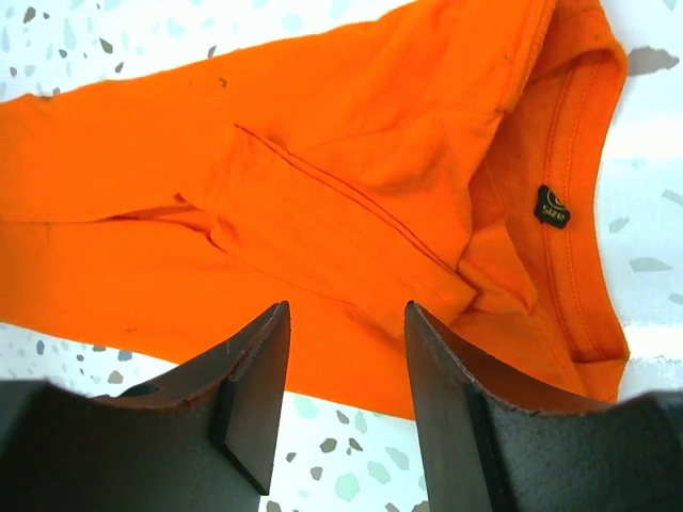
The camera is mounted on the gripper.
Query: In this picture, how far from the camera is the orange cloth @ x=352, y=171?
a: 12.8 centimeters
b: 22.0 centimeters
Result: b
